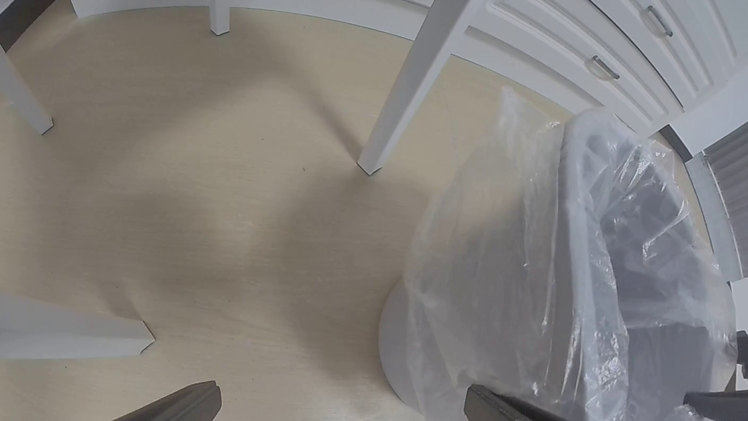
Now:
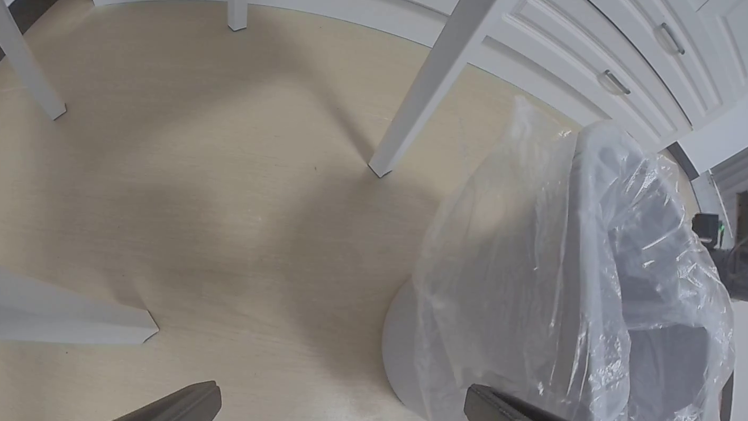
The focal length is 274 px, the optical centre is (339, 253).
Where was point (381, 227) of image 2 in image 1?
[373, 225]
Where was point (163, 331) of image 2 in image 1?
[159, 341]
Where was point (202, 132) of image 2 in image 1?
[189, 138]
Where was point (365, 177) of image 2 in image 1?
[355, 176]
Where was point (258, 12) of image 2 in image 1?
[240, 15]
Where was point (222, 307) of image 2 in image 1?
[217, 314]
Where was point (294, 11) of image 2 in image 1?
[276, 12]
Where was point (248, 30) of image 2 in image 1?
[231, 34]
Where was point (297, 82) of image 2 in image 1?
[282, 83]
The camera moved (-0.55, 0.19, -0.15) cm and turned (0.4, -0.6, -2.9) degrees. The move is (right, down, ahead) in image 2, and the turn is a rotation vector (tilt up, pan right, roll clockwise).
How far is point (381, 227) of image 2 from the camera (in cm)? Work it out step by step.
Match in image 1: (373, 225)
Lens distortion: small
Corrected for the turn = (373, 225) rotated by (-0.4, 0.6, 2.9) degrees = (377, 229)
Disparity in x = 377 - 381 = -4 px, too small to triangulate
Depth by eye: about 32.8 cm
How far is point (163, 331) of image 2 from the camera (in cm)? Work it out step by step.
Match in image 1: (159, 341)
Lens distortion: too large to triangulate
Depth by eye: about 24.0 cm
